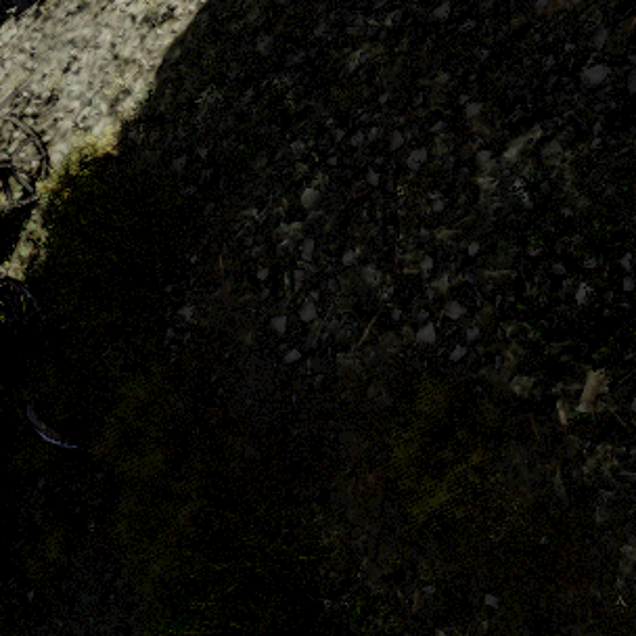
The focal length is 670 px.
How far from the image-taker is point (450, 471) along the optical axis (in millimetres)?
4076

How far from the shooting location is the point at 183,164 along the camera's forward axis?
6.98 meters

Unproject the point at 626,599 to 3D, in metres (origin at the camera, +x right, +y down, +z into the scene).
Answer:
(1.55, 1.39, 3.44)

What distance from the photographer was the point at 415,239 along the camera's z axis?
16.3 ft

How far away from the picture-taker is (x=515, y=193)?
15.0ft

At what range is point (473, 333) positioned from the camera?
4.40 metres

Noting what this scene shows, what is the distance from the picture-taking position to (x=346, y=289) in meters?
5.22

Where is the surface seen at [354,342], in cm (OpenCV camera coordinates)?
(29, 16, 502)

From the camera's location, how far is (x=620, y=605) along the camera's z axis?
3.41 m

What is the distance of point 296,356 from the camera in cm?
527

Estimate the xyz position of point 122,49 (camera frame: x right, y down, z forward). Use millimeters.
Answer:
(-2573, -3594, 8675)

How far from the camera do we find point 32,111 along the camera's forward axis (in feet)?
31.1

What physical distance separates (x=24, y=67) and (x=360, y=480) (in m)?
8.91
